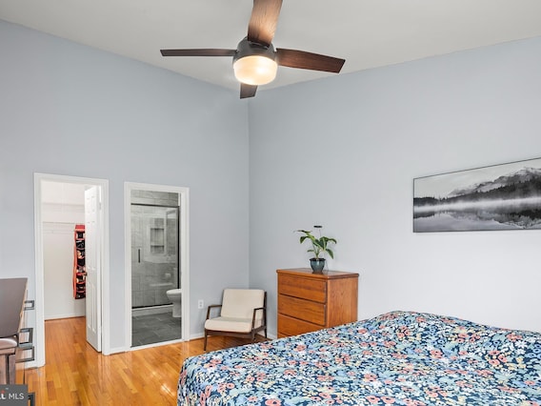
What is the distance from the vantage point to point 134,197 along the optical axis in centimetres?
615

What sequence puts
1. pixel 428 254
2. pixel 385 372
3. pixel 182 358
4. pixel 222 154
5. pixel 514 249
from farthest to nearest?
pixel 222 154 > pixel 182 358 > pixel 428 254 > pixel 514 249 > pixel 385 372

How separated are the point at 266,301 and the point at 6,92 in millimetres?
3607

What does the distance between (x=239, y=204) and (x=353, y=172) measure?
187 centimetres

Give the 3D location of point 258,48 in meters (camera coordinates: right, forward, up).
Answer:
(-0.07, 2.21, 0.92)

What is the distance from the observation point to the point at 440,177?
3107 mm

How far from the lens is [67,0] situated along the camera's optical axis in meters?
3.01

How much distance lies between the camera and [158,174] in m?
4.47

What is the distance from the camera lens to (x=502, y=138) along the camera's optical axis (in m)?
2.76

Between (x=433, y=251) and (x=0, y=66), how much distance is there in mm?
4315

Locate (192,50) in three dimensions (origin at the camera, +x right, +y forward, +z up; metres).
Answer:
(-0.51, 2.45, 1.00)

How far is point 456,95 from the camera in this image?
304 centimetres

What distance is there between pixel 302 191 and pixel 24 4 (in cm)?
320

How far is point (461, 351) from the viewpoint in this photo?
88.8 inches

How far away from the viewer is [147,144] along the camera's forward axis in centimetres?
439

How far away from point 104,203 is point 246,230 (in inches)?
75.2

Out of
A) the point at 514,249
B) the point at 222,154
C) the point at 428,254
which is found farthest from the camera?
the point at 222,154

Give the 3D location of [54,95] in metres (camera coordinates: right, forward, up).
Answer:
(-2.22, 3.80, 1.10)

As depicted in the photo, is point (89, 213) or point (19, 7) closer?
point (19, 7)

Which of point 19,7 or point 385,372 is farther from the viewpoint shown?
point 19,7

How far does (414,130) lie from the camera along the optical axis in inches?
131

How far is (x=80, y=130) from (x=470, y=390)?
4043 millimetres

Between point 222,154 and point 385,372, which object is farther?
point 222,154
